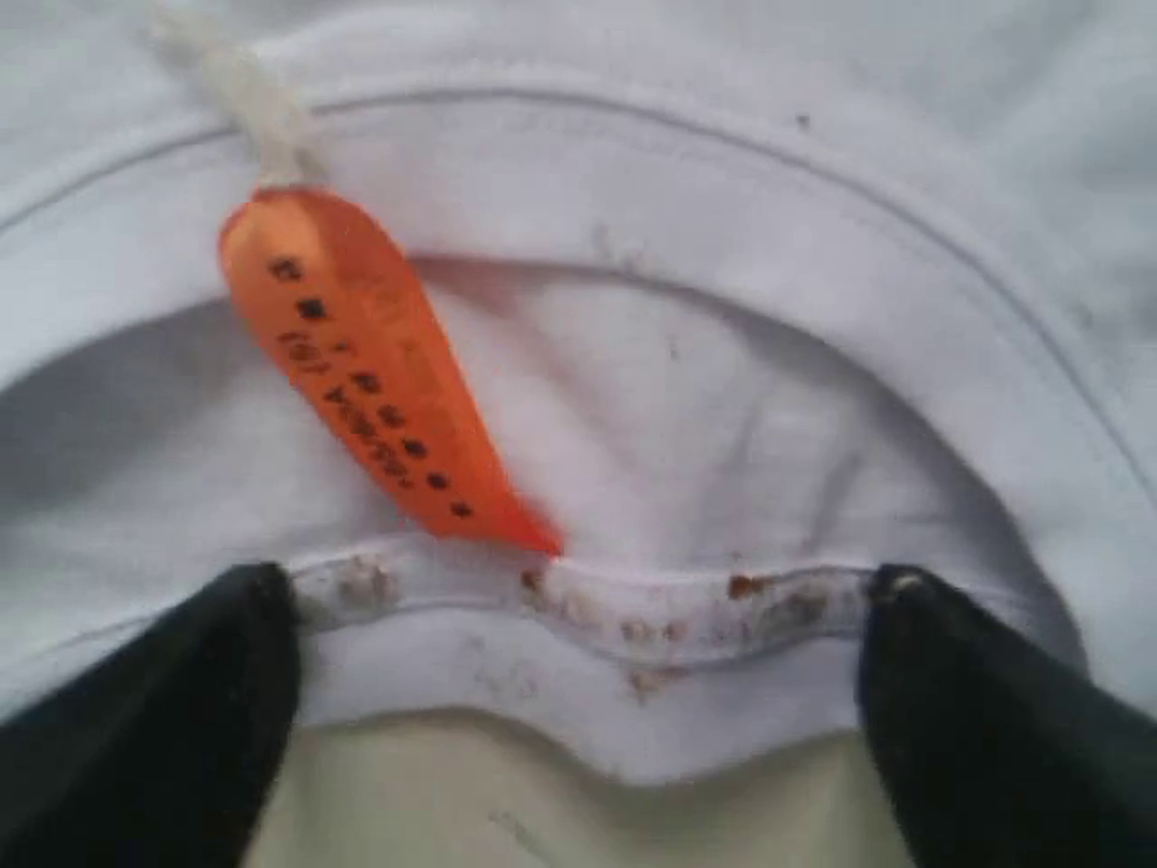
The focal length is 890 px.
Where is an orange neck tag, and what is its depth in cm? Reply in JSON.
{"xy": [369, 371], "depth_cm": 9.5}
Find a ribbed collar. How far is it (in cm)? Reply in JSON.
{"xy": [597, 626], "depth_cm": 11.6}
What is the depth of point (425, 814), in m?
0.13
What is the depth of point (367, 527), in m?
0.11
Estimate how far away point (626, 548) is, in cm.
11.4
